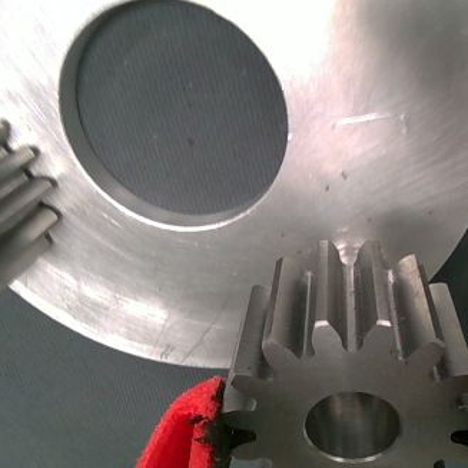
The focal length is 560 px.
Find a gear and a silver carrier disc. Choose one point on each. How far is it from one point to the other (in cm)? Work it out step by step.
Gear: pixel (351, 379), depth ≈ 8.2 cm
Silver carrier disc: pixel (368, 7), depth ≈ 10.2 cm
Difference in the image plane ≈ 6.5 cm
Depth difference = 10.2 - 8.2 = 2.0 cm
Straight-line distance = √(difference in the image plane² + depth difference²) = √(6.5² + 2.0²) = 6.8 cm
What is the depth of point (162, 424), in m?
0.080
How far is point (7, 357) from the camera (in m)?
0.168
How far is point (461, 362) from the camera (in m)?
0.083
